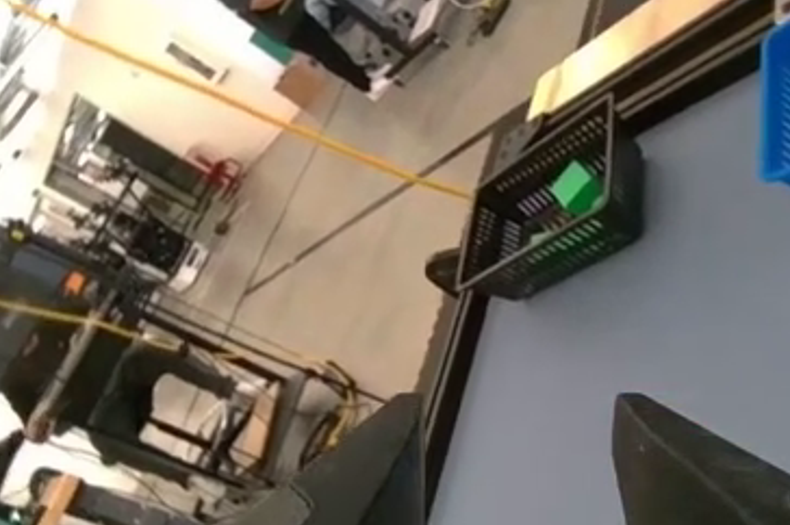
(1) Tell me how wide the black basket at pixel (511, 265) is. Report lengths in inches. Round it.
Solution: 6 inches.
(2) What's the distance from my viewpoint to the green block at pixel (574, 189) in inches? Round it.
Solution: 20 inches.
